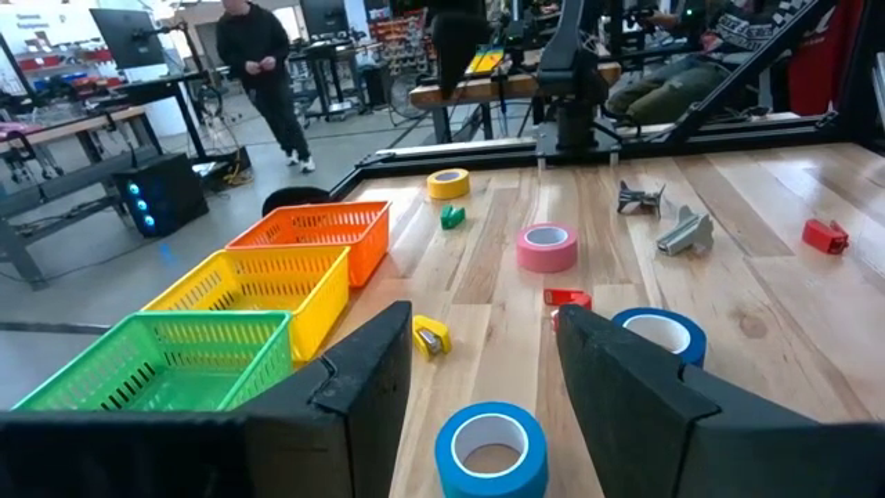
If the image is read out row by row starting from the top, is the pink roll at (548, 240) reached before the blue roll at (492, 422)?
Yes.
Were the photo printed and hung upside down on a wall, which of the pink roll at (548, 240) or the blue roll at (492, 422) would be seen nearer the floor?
The pink roll.
